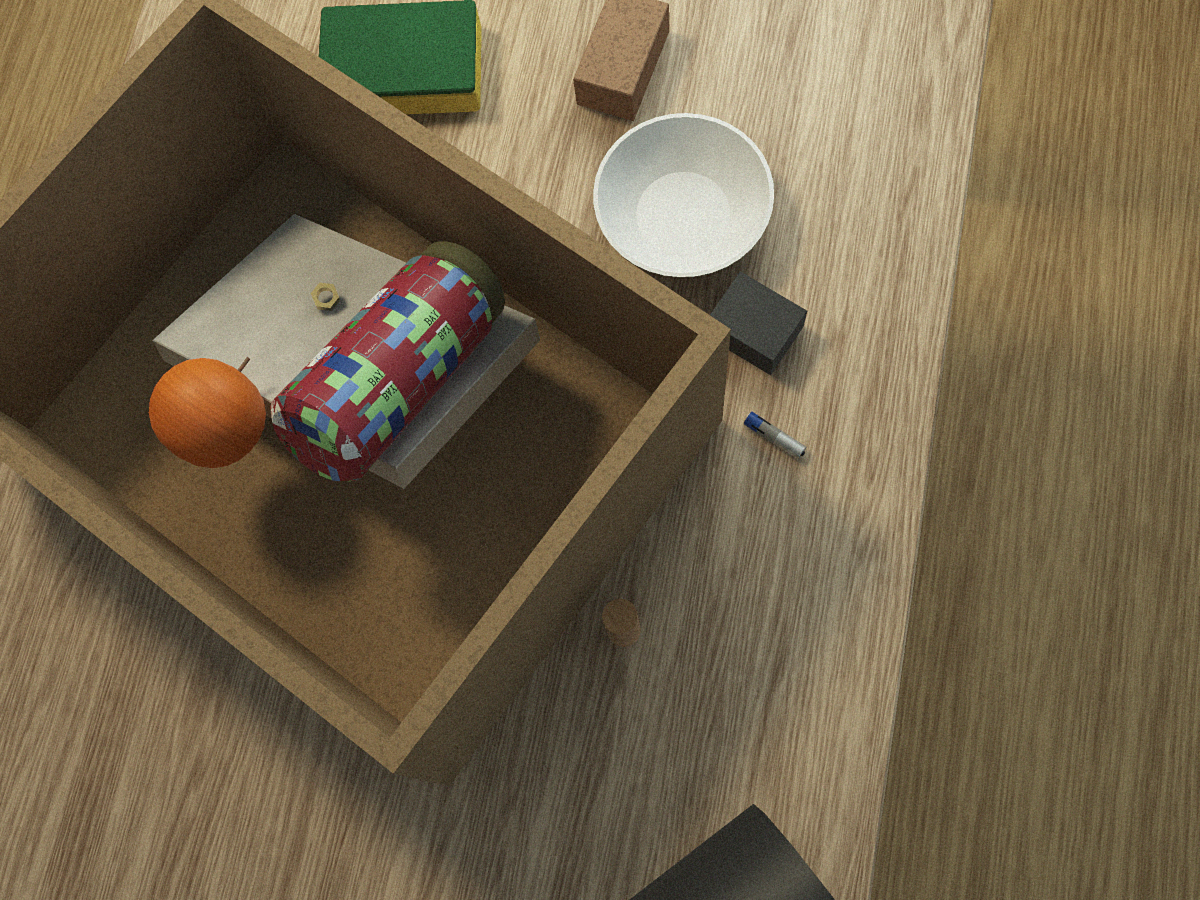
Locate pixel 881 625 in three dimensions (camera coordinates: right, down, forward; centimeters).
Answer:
(18.2, 11.3, 86.2)

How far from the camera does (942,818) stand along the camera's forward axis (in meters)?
1.465

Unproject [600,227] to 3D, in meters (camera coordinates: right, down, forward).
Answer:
(0.000, -0.152, 0.914)

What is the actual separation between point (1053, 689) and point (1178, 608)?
0.566ft

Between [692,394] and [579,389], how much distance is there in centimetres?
16.8

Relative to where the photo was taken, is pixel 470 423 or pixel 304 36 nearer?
pixel 470 423

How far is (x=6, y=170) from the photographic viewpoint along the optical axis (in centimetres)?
176.2

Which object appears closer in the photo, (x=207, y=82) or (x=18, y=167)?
(x=207, y=82)

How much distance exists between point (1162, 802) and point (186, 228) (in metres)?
1.172

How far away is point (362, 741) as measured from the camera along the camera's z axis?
69.3 centimetres

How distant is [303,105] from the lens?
0.869m

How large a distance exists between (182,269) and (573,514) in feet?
1.337

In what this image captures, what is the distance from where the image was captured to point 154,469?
0.919 m

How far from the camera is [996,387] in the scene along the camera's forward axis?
1598 mm

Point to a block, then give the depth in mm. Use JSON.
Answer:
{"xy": [759, 322], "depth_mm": 894}

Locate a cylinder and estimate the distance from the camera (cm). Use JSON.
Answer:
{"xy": [621, 622], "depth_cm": 81.5}

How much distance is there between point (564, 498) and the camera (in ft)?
2.938

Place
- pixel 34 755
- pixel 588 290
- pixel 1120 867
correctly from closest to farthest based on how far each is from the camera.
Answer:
pixel 588 290, pixel 34 755, pixel 1120 867

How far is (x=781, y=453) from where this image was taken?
89.8 centimetres
